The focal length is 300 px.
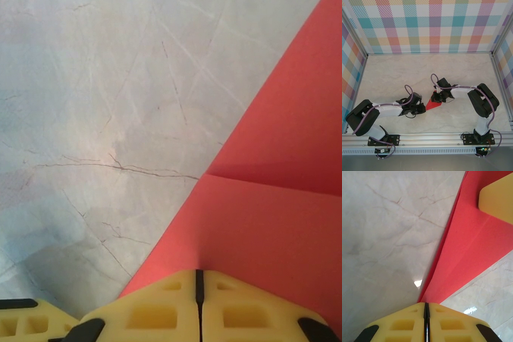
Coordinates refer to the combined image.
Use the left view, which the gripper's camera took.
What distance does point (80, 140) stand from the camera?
119 mm

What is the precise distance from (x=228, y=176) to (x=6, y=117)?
13.0 centimetres

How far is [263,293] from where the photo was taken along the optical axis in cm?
7.2

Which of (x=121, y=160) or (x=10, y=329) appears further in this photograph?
(x=10, y=329)

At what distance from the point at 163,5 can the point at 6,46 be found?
9.4 cm

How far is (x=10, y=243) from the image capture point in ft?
0.667

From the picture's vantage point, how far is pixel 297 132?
0.205 feet

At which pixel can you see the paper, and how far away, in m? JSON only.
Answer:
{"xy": [336, 219], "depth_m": 0.061}

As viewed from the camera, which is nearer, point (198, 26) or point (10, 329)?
point (198, 26)

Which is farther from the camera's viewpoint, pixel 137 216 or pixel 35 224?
pixel 35 224

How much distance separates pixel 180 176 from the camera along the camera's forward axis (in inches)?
3.53

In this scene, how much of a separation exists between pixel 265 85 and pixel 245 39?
0.011 meters

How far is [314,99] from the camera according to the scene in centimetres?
5.9

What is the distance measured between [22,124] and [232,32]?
0.386 ft

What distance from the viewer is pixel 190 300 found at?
6.9 cm

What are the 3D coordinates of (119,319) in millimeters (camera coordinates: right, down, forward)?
(-11, 31, 63)

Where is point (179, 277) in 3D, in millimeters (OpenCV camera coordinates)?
(2, 30, 83)

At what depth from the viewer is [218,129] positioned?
7.7 centimetres
